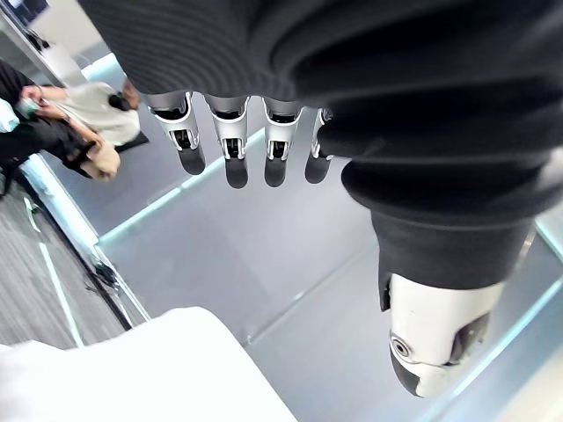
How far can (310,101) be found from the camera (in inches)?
2.36

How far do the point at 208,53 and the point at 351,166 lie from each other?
5.7 centimetres

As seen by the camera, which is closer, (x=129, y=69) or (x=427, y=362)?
(x=129, y=69)

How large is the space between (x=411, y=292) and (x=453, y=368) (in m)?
0.065

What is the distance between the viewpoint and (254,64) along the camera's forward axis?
0.078 metres

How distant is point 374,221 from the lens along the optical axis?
8.2 centimetres

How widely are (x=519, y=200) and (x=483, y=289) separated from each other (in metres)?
0.063

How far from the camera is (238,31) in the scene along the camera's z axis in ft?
0.231

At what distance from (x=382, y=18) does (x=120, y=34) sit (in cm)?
8.6

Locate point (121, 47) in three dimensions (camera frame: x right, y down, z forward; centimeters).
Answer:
(-5.7, -5.9, 9.1)

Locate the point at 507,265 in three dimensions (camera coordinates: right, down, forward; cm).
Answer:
(5.3, 1.1, 6.4)

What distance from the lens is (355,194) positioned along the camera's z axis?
6.9cm

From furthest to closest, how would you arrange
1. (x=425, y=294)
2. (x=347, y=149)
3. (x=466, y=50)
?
(x=425, y=294) > (x=347, y=149) > (x=466, y=50)

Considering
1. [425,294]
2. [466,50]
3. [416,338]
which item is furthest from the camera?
[416,338]

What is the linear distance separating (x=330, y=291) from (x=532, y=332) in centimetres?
93.0

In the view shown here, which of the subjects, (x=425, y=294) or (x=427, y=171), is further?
(x=425, y=294)

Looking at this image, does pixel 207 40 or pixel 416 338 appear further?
pixel 416 338

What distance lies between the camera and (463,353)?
0.131m

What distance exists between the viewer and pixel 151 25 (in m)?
0.077

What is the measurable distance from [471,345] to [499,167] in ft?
0.369

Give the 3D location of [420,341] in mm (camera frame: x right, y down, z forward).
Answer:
(67, 62, 137)

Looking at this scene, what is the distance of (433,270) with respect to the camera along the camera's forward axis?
0.246 ft

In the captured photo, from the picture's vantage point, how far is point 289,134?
0.182m
